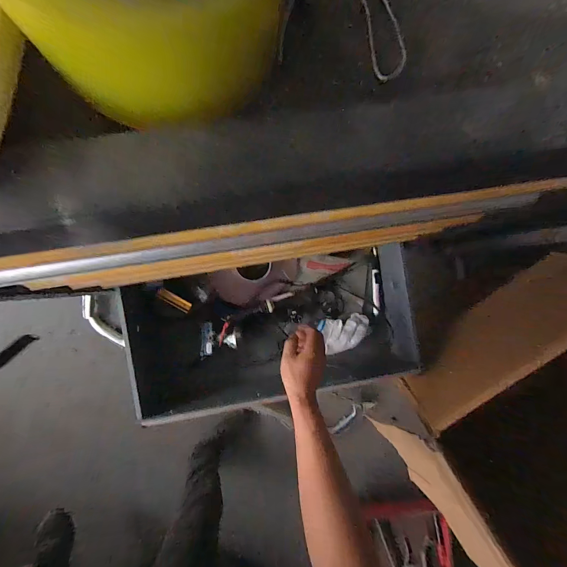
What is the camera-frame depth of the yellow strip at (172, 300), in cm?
62.8
